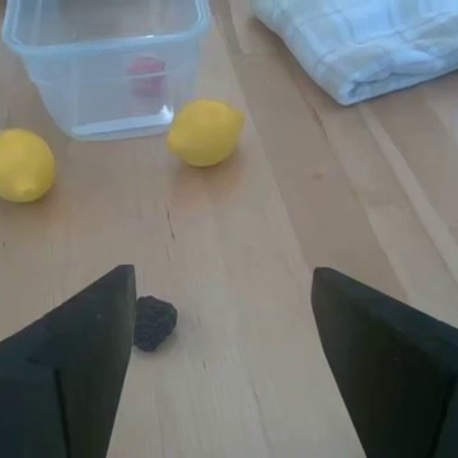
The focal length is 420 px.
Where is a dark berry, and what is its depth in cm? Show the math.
Pixel: (157, 312)
Opposite edges: (153, 351), (158, 299)
Span in the image = √((158 − 153)² + (351 − 299)²) = 52 px
Real span ≈ 2.6 cm
Distance = focal length × real span / span in the image = 420 × 2.6 / 52 = 21.0 cm
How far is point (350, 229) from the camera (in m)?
0.252
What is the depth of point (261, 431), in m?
0.188
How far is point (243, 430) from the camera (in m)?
0.188
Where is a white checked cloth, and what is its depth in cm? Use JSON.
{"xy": [372, 46], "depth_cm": 30.7}
